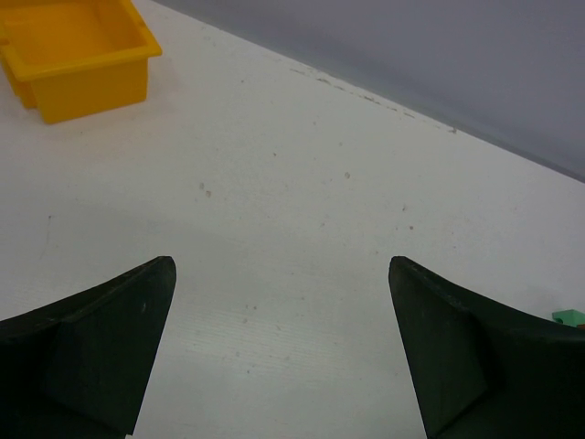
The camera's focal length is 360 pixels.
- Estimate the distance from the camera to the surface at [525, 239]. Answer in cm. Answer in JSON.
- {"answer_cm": 55.0}
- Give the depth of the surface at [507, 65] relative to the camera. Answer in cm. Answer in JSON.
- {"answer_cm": 52.3}
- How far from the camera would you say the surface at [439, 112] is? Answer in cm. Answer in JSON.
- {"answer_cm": 60.4}
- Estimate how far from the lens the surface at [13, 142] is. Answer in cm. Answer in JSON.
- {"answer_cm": 33.1}
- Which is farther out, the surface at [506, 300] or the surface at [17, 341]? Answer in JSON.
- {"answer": "surface at [506, 300]"}
